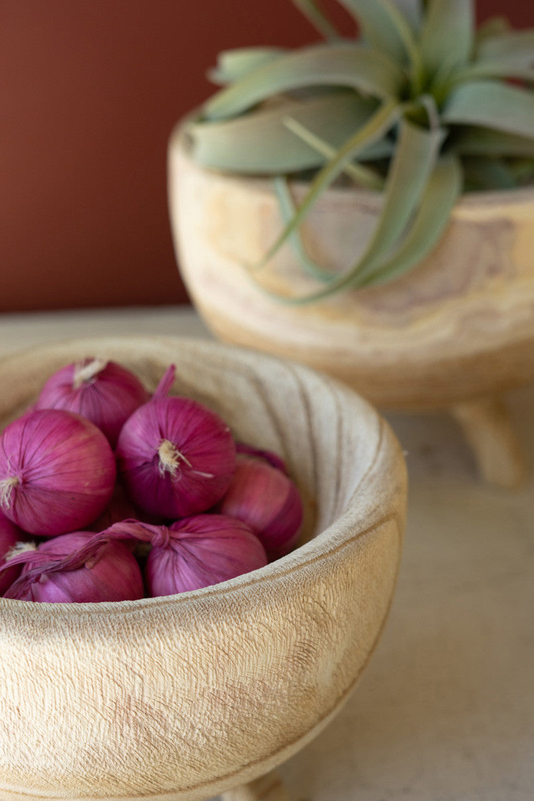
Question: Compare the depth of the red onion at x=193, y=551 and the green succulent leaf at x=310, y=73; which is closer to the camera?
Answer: the red onion

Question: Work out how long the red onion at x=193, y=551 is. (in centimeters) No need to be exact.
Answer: about 7 centimetres

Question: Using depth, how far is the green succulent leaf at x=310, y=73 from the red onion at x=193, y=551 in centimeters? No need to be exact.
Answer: about 35 centimetres

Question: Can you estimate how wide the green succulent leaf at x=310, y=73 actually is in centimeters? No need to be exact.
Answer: about 2 centimetres

